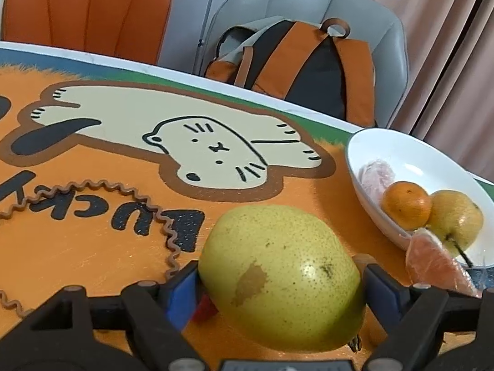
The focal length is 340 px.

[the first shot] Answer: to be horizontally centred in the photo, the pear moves left.
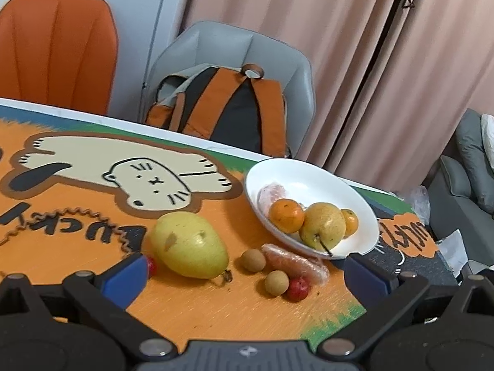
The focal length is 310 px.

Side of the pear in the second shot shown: right.
